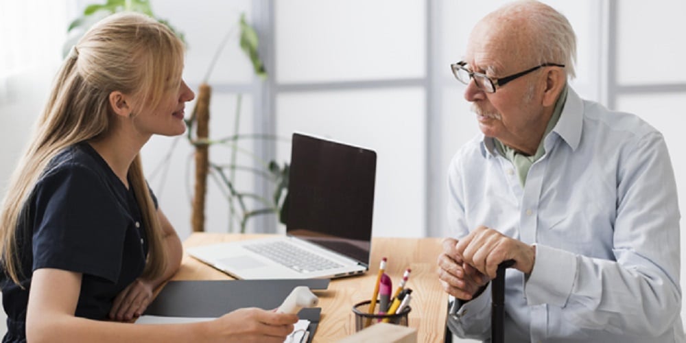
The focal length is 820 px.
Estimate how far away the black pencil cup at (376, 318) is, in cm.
132.9
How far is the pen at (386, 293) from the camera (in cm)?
134.5
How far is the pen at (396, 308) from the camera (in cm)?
135.5
